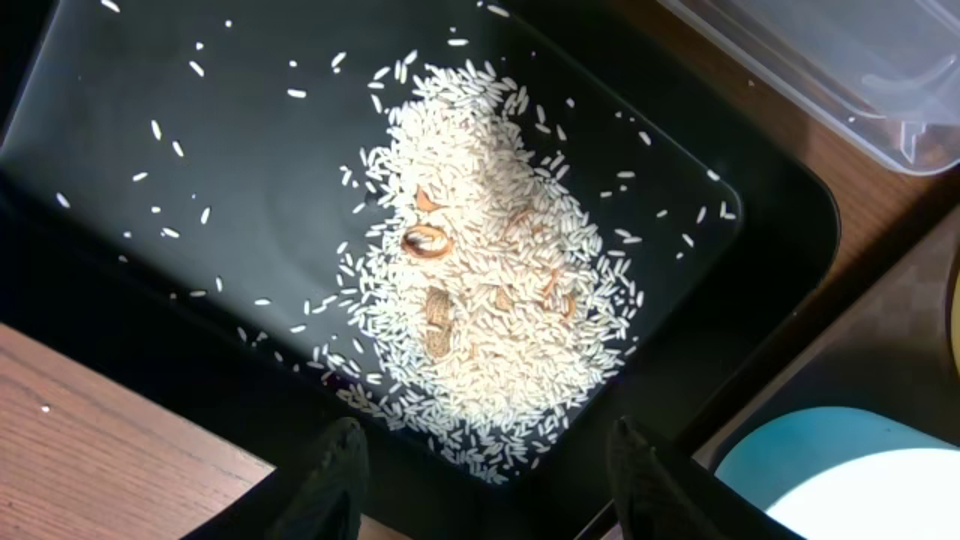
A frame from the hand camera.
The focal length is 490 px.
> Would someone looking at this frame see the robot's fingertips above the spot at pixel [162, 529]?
yes
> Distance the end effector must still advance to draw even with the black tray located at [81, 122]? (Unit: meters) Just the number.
0.110
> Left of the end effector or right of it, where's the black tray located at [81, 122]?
left
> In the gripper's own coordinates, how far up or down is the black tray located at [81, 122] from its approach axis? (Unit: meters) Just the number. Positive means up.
0.044
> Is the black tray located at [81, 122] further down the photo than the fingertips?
no
